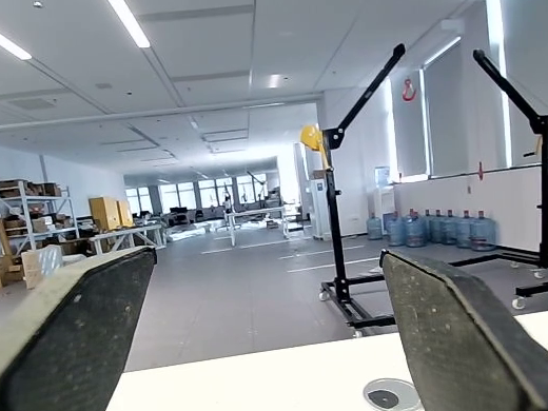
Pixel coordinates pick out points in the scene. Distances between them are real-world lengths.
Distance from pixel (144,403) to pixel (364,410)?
They're about 244 mm apart.
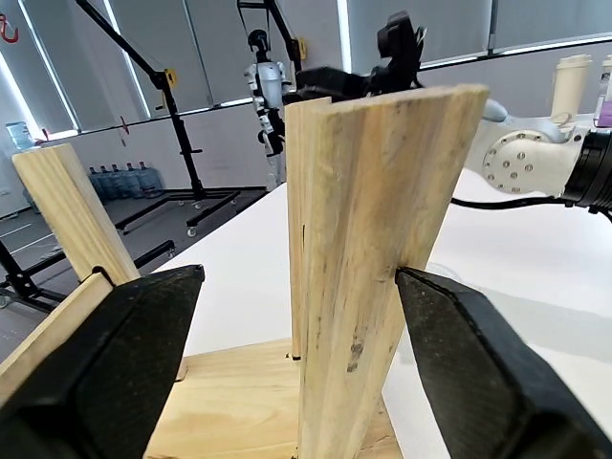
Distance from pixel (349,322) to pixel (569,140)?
They're about 270 mm apart.
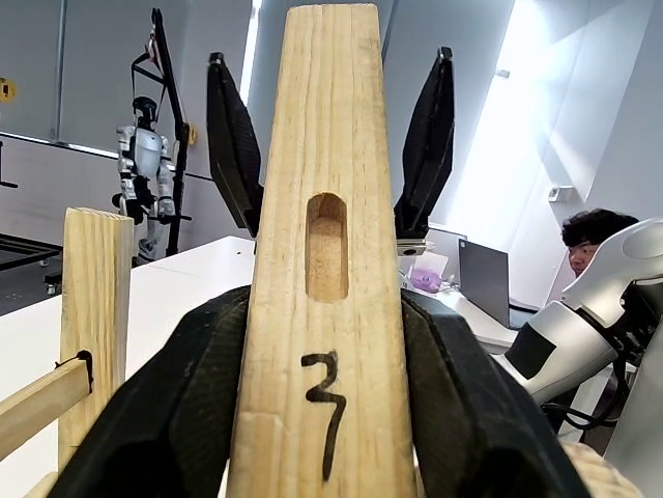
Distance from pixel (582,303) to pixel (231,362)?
They're about 333 mm apart.
